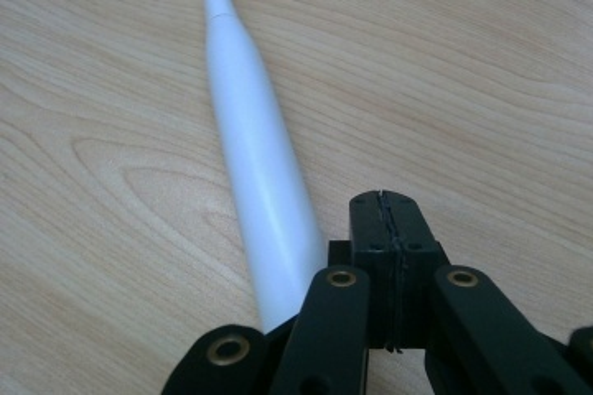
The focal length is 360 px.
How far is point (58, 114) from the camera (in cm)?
15.1
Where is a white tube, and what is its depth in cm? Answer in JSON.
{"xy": [280, 231], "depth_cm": 11.6}
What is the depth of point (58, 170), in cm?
14.0
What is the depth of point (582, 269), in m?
0.128
